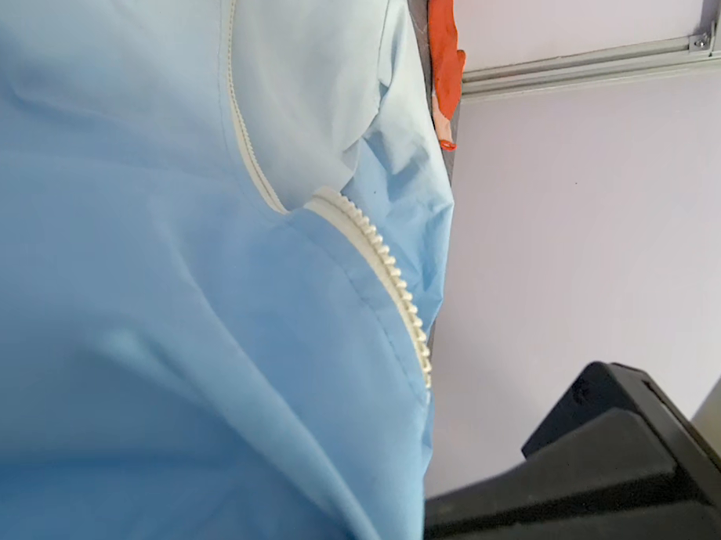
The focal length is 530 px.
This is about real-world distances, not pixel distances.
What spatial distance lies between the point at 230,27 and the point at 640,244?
67.6cm

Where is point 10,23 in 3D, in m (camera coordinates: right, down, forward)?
(-0.138, -0.091, 0.221)

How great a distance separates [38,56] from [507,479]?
237mm

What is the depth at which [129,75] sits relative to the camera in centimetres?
26.2

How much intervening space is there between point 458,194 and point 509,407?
34.8 centimetres

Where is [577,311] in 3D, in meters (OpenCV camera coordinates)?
(0.332, 0.060, 0.788)

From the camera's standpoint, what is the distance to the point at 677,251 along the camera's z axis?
2.460ft

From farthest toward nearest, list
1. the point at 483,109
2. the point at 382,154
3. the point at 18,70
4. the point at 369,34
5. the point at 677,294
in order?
the point at 483,109 > the point at 677,294 > the point at 382,154 > the point at 369,34 > the point at 18,70

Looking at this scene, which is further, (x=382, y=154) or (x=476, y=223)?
(x=476, y=223)

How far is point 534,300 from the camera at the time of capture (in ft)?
2.686

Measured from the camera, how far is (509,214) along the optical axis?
87.2cm

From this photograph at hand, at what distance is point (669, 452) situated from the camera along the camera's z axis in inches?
5.35

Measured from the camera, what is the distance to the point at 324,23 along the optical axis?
1.213ft

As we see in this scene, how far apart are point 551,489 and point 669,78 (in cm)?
88.1

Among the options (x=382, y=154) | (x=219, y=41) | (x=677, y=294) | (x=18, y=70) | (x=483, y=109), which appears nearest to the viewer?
(x=18, y=70)

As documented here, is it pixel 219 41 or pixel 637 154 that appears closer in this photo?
pixel 219 41

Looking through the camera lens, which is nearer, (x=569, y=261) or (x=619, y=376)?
(x=619, y=376)

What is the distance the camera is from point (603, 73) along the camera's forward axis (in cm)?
85.0

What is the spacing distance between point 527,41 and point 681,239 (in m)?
0.376

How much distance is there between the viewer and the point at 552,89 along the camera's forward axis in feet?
2.939

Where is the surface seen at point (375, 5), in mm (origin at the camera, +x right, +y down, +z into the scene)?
(12, -172, 381)

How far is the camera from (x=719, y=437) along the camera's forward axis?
144 millimetres

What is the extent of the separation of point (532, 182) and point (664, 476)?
79.1cm
